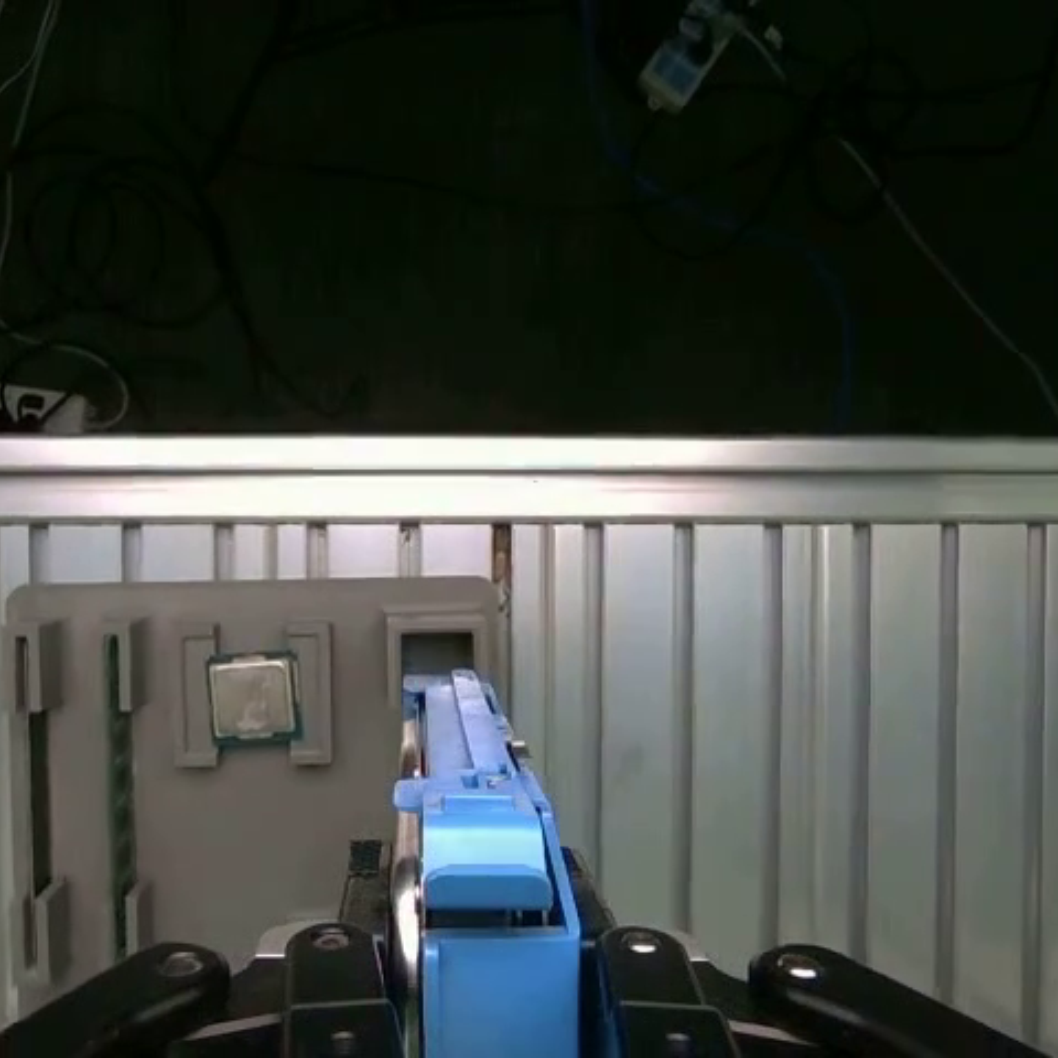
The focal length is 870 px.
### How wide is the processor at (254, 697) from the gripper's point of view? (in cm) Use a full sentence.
Width-wise, the processor at (254, 697) comes in at 3.7 centimeters.

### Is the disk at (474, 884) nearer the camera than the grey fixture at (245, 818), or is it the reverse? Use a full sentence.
Of the two, the disk at (474, 884) and the grey fixture at (245, 818), the one nearest the camera is the disk.

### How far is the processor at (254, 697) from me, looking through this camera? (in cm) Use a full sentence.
The estimated depth of the processor at (254, 697) from the camera is 35.7 centimeters.

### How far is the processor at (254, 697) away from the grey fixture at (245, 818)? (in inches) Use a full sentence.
The processor at (254, 697) and the grey fixture at (245, 818) sit about 2.2 inches from each other.

